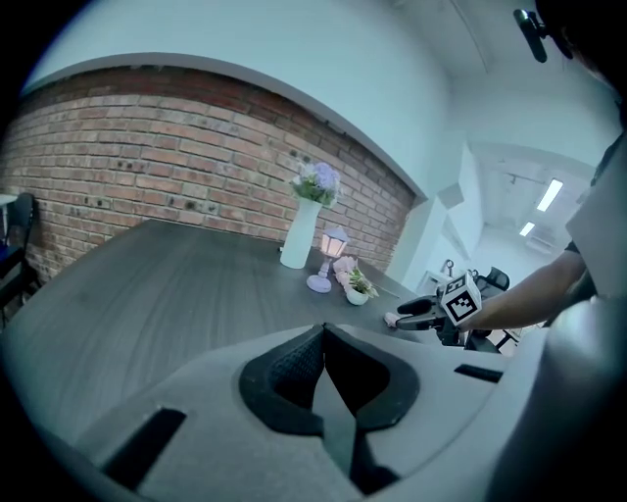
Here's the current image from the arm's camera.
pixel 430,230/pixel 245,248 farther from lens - Pixel 430,230
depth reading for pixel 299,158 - 0.645 m
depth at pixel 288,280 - 0.407 m
